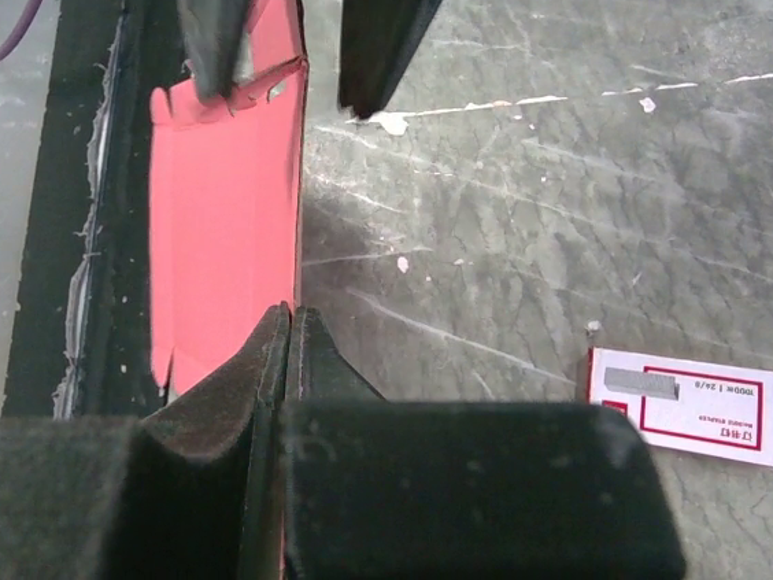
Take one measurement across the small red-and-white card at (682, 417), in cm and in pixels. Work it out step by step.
True size: about 3.6 cm
Edge pixels: (678, 449), (690, 361)
Size in the image = sqrt((690 - 678)^2 + (449 - 361)^2) = 89 px
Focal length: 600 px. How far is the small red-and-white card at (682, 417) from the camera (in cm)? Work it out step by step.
Depth = focal length * true size / size in the image = 600 * 3.6 / 89 = 24.3 cm
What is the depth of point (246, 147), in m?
0.195
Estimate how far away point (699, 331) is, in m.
0.260
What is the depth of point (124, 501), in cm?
3.3
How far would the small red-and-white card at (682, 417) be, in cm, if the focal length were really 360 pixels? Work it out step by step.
Depth = focal length * true size / size in the image = 360 * 3.6 / 89 = 14.6 cm
